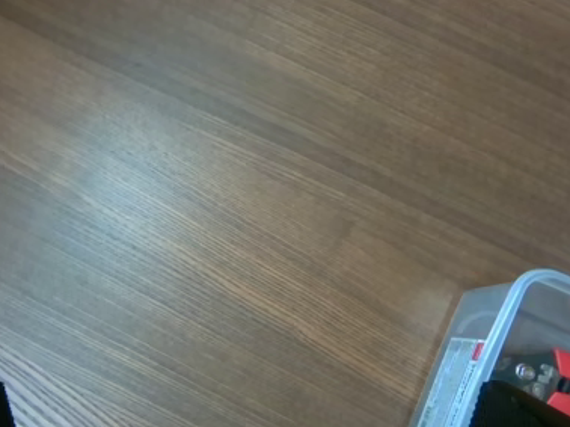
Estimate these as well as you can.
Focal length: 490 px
For alignment with the container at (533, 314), what lateral step should the arm take (millimeters)? Right: 223 mm.
How deep is the container relative to the fingertips, in the gripper's pointing direction (millimeters)? 241 mm.
